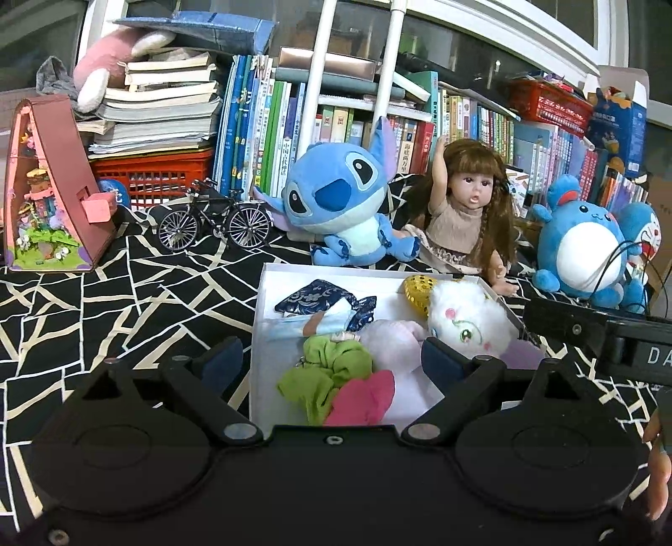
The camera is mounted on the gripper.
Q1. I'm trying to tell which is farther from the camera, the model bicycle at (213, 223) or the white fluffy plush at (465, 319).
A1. Looks like the model bicycle.

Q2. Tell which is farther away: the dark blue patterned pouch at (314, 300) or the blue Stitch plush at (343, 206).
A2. The blue Stitch plush, it's more distant.

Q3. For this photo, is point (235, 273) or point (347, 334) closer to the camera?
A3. Point (347, 334), it seems.

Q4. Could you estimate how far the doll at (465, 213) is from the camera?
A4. About 45.0 cm.

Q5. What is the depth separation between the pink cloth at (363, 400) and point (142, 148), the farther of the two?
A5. 18.6 cm more distance.

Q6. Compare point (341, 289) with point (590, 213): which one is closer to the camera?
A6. Point (341, 289), it seems.

